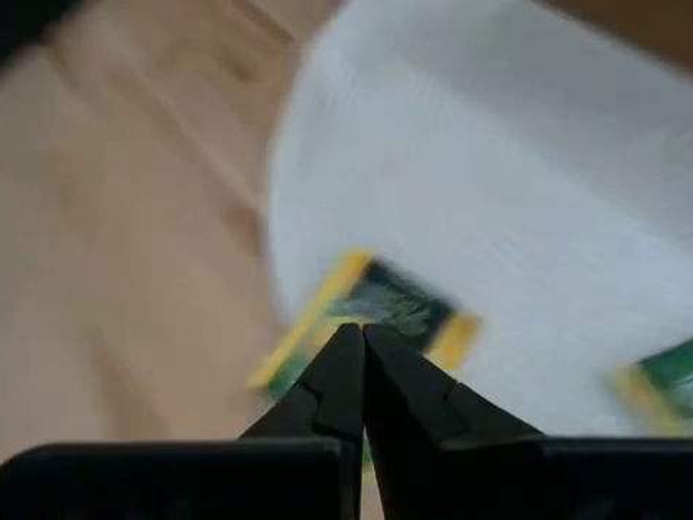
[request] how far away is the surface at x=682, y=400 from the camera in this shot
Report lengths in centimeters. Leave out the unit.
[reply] 16.5
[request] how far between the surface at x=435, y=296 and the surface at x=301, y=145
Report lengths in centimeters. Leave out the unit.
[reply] 11.1
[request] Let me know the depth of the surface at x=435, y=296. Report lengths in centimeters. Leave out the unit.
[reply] 20.2
